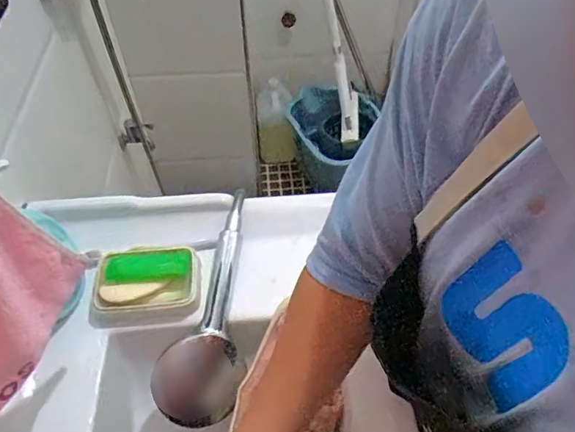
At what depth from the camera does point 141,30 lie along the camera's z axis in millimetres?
1029

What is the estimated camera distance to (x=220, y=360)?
0.56 meters

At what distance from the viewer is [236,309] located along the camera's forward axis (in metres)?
0.58

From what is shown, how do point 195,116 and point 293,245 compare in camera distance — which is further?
point 195,116

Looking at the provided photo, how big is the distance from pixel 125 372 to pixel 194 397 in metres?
0.10

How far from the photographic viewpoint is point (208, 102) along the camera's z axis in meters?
1.47

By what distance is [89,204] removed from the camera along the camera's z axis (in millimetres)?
627

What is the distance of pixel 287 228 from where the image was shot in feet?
2.10

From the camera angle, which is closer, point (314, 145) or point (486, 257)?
point (486, 257)

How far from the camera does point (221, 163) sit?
5.764 feet

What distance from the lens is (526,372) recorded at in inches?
9.63

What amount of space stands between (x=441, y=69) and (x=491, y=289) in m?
0.13

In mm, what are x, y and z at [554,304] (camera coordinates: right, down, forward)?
(133, 44, 230)

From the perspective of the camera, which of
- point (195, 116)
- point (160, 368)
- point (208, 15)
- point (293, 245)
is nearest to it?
point (160, 368)

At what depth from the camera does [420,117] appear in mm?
287

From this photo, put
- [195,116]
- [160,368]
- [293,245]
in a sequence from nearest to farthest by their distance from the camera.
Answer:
[160,368]
[293,245]
[195,116]

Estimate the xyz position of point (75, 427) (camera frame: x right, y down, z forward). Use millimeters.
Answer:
(-241, 240, 536)

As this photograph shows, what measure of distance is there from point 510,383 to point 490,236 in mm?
81

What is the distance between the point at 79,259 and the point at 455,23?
14.77 inches

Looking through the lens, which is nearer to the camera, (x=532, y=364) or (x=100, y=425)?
(x=532, y=364)

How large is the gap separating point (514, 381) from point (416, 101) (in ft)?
0.56

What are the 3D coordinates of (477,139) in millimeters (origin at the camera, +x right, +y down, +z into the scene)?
(105, -42, 258)

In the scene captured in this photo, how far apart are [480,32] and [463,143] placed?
5.9 centimetres
